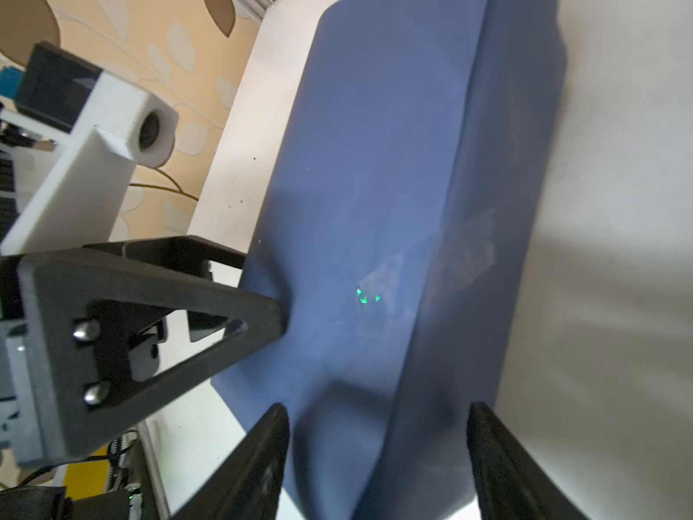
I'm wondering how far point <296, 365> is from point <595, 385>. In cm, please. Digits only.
12
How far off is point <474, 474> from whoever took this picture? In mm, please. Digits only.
65
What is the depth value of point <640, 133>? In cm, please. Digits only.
11
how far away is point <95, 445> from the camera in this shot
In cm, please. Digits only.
11
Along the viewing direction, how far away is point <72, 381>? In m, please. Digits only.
0.11
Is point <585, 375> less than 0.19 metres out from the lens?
yes
